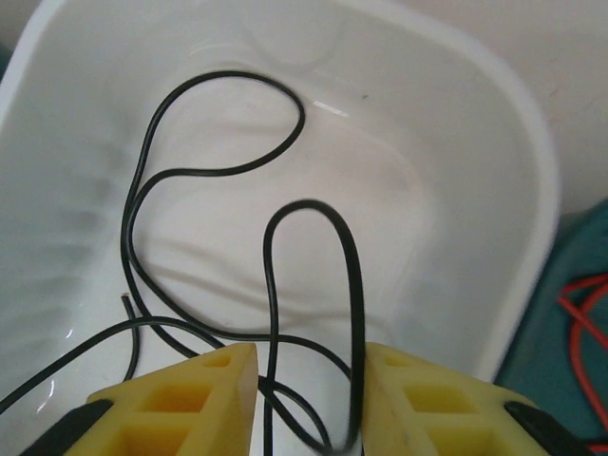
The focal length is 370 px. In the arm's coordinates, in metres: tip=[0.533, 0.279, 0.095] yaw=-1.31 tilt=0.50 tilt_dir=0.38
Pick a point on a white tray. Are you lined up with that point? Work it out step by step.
White tray: at (425, 142)
Going straight down, the gripper lands at: (316, 308)
Gap right in the picture ≈ 0.043 m
Gap up in the picture ≈ 0.069 m
Picture right, in the arm's axes = (cos(yaw), sin(yaw)) = (cos(-1.31), sin(-1.31)) = (0.258, -0.966)
Picture up, in the arm's axes = (-sin(yaw), cos(yaw)) = (0.966, 0.258)
Move = gap right × picture right + gap up × picture up = 0.043 × (0.258, -0.966) + 0.069 × (0.966, 0.258) = (0.078, -0.024) m
Target = tip + move = (0.533, 0.279) + (0.078, -0.024) = (0.611, 0.255) m
Distance to move = √(0.078² + (-0.024)²) = 0.082 m
Lined up (within 0.02 m)? 0.082 ≥ 0.02, so no
